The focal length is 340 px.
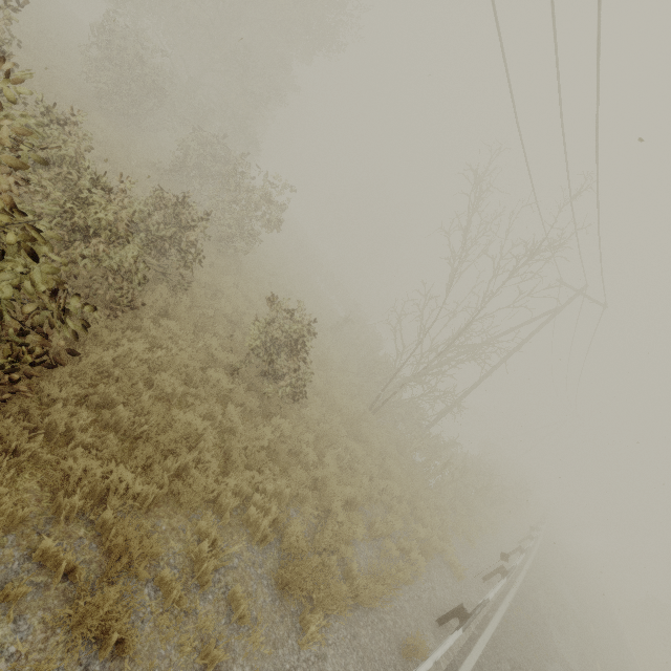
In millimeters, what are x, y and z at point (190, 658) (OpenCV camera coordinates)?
(-1599, 3563, 3695)

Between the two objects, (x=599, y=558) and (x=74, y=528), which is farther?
(x=599, y=558)

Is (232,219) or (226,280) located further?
(232,219)

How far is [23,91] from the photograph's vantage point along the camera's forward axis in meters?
2.91

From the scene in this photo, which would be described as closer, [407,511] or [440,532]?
[407,511]

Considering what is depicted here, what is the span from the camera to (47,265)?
3.03 meters

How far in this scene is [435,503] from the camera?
12.8m

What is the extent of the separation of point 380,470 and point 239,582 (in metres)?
7.14

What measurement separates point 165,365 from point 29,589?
3996 millimetres

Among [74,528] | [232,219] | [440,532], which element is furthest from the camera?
[232,219]

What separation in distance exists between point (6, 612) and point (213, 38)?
94.6ft

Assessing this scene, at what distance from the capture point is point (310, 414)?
9.95m

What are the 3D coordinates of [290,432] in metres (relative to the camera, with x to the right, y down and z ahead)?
(-1.17, 2.54, 8.77)

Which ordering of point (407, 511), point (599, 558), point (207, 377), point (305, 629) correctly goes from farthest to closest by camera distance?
point (599, 558) → point (407, 511) → point (207, 377) → point (305, 629)

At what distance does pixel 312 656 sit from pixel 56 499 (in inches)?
160

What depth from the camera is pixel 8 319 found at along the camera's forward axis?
2994 millimetres

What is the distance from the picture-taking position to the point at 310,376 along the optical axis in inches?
356

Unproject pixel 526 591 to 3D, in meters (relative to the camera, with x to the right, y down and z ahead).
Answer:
(7.78, 10.42, 13.64)

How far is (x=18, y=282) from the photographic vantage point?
2969 millimetres

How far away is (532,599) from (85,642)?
16.5m

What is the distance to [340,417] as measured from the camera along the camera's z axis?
11664mm

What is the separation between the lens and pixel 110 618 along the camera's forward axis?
3162 mm

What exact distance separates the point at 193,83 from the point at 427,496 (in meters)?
29.1
